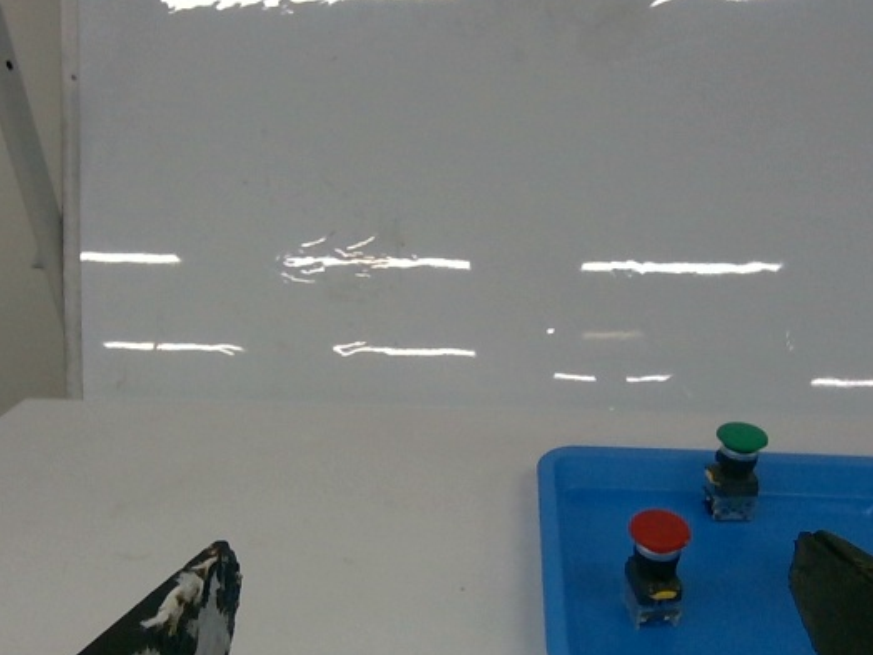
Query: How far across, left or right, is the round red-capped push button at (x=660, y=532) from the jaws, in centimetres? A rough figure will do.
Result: 12 centimetres right
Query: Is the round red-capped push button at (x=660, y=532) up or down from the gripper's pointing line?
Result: down
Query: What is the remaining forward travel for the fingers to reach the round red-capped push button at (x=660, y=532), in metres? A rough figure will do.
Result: approximately 0.25 metres
